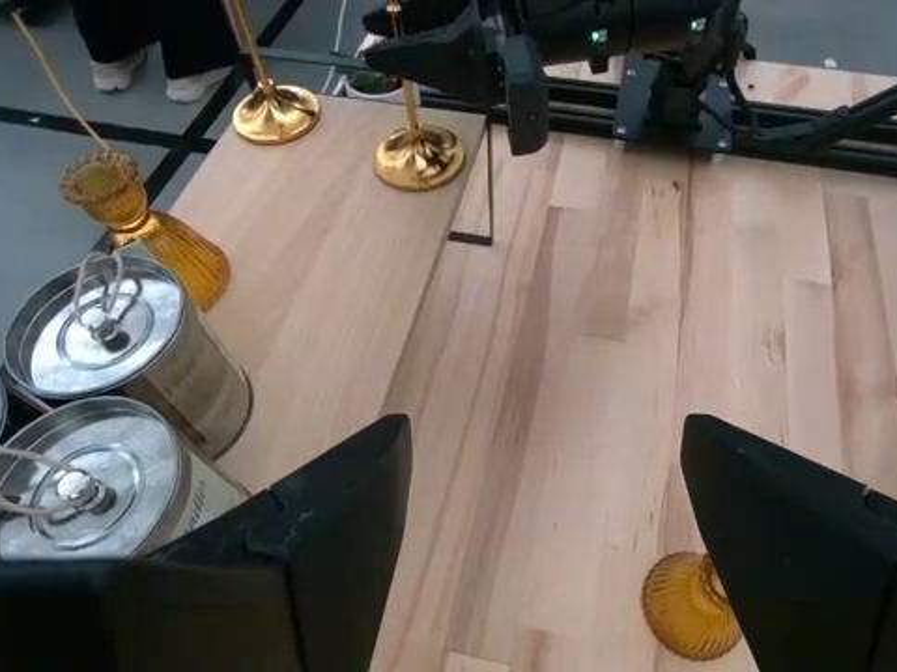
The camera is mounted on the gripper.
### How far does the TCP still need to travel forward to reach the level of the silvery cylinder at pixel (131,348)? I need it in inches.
5.7 in.

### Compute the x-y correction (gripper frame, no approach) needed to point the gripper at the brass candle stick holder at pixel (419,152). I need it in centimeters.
6.7 cm to the left / 3.6 cm up.

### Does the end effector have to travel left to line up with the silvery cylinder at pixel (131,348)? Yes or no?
Yes.

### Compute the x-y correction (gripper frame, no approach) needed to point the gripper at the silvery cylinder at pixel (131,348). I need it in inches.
6.6 in to the left / 1.4 in down.

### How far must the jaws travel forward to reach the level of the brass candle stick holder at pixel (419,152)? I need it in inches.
14.3 in.

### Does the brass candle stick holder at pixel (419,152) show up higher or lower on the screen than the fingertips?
Higher.

